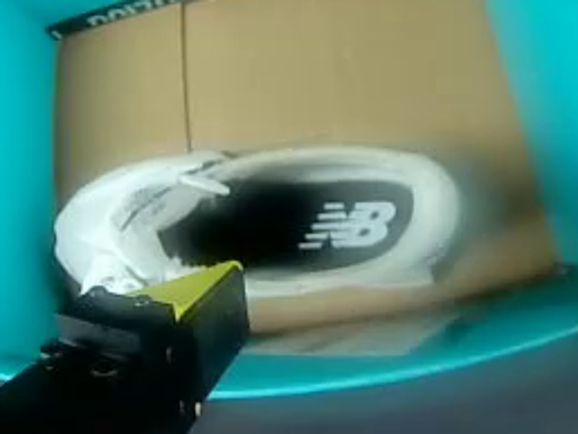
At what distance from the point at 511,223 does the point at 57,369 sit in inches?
11.93

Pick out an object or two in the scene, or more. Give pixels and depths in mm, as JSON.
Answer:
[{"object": "teal shoebox", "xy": [549, 52], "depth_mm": 229}]

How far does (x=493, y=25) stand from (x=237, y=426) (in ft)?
1.224

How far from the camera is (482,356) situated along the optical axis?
0.570ft

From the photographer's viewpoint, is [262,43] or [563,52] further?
[262,43]

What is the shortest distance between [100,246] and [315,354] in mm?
162

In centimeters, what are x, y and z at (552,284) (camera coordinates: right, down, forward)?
(16.8, 5.2, 28.0)

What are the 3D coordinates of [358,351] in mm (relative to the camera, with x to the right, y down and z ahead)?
(31, 68, 229)

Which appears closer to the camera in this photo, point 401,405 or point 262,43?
point 401,405

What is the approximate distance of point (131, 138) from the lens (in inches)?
15.03

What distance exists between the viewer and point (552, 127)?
0.842 feet

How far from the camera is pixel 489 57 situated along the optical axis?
0.318 m

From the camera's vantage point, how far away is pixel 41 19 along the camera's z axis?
1.210 feet

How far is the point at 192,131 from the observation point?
14.60 inches

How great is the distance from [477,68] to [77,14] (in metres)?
0.349

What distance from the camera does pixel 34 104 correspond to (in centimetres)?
37.0

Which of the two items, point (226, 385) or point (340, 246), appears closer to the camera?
point (226, 385)

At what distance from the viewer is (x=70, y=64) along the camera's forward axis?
40.0cm
